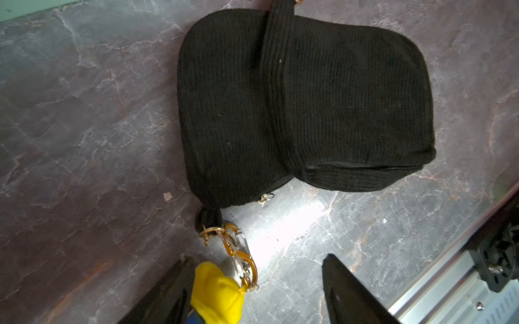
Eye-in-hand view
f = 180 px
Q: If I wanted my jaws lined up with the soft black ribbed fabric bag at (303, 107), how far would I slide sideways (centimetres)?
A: 4.1 centimetres right
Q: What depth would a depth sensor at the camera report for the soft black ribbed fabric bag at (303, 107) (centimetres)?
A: About 16.5 centimetres
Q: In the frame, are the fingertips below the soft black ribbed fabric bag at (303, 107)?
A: Yes
